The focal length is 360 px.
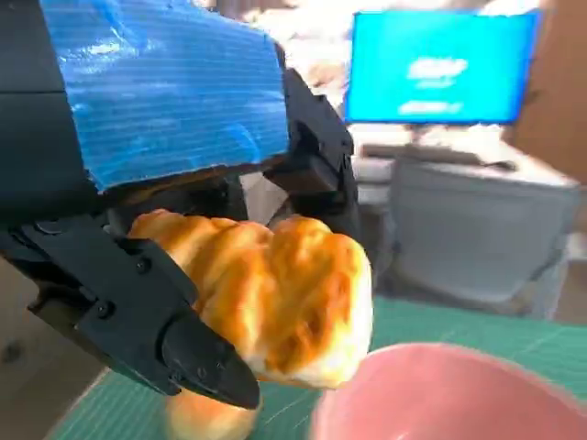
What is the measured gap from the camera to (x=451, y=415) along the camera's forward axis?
0.949ft

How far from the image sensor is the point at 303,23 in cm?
196.6

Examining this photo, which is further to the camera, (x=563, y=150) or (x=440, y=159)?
(x=563, y=150)

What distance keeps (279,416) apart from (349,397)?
97 millimetres

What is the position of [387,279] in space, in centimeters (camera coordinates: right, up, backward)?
(31.0, -18.6, -117.4)

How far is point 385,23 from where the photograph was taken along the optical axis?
1108 mm

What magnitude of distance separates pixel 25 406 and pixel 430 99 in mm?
1667

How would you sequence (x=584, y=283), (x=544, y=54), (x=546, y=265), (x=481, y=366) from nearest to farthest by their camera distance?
(x=481, y=366) → (x=546, y=265) → (x=584, y=283) → (x=544, y=54)

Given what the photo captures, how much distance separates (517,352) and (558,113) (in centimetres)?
365.0

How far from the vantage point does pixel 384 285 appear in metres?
1.190

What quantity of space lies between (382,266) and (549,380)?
76.5 centimetres

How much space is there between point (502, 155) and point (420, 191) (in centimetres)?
51.5

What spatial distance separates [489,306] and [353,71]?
827mm

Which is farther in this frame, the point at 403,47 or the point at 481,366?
the point at 403,47

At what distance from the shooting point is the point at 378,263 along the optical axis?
115.5 centimetres

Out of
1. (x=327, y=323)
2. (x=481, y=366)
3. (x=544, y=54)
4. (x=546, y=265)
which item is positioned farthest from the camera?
(x=544, y=54)

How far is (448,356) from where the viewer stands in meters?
0.287

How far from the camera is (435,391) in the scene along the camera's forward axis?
0.951 feet

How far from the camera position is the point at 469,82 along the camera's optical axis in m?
1.162

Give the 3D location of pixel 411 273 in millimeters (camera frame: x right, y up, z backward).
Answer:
(368, -159, -1112)

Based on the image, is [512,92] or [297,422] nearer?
[297,422]

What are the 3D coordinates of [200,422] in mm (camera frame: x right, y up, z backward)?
(-70, -152, -270)

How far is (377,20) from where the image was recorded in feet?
3.628
